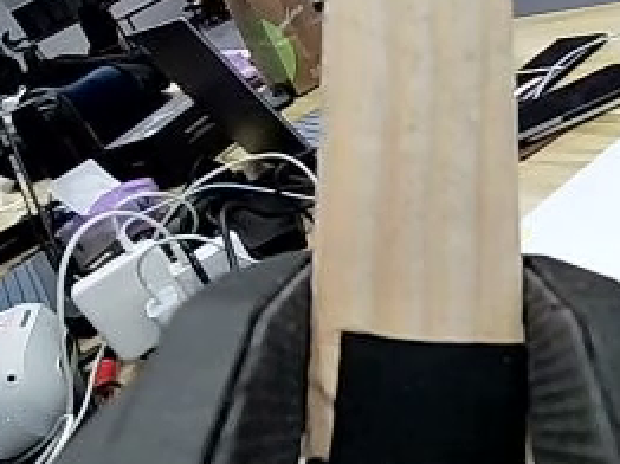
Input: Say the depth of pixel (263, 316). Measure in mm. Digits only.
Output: 80
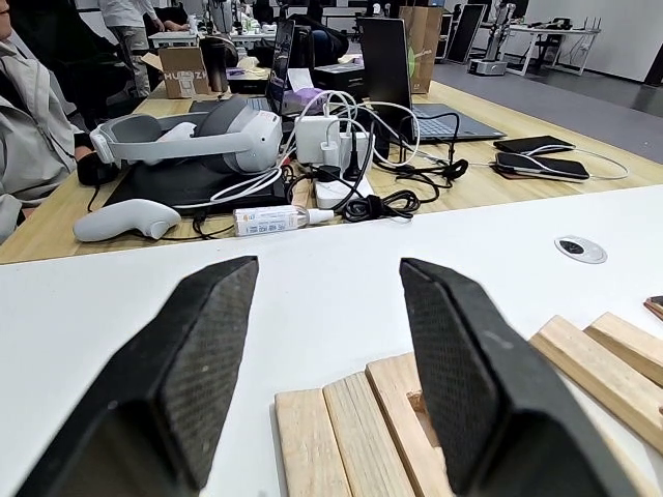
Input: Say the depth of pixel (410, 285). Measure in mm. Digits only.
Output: 93
